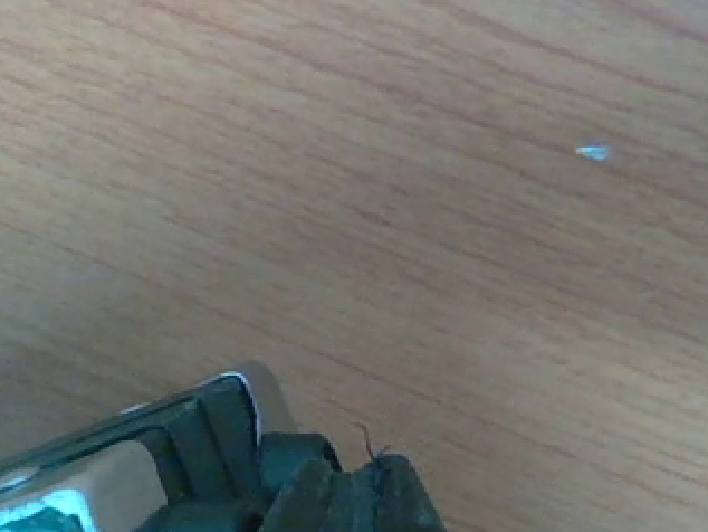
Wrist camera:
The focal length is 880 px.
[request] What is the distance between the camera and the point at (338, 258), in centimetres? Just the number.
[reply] 13.8
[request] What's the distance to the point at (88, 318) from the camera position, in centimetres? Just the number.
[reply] 14.8
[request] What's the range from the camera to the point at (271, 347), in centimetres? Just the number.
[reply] 14.2
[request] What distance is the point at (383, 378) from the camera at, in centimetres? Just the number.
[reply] 13.9
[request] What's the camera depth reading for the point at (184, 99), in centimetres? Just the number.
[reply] 14.0
